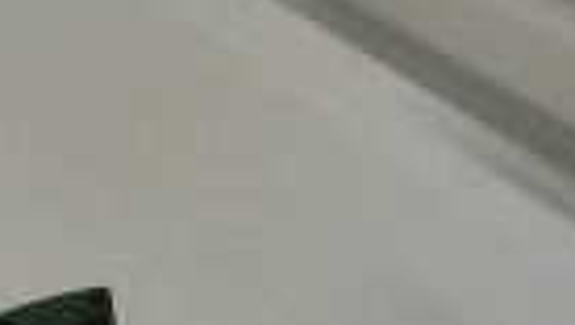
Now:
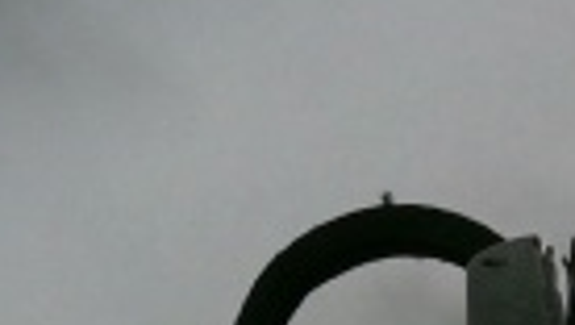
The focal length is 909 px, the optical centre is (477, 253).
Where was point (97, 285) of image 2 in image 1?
out of view
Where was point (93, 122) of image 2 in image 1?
out of view
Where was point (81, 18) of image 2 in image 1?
out of view
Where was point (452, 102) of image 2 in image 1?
out of view
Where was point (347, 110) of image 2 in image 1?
out of view
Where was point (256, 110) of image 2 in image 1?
out of view
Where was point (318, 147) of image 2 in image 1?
out of view
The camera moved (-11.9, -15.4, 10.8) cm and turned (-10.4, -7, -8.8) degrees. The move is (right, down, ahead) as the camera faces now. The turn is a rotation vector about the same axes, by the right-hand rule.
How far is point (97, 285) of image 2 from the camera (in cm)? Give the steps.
Same point in image 1: out of view, so can't triangulate
Estimated depth: about 16.2 cm
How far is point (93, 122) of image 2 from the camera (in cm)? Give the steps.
Same point in image 1: out of view, so can't triangulate
Estimated depth: about 18.2 cm
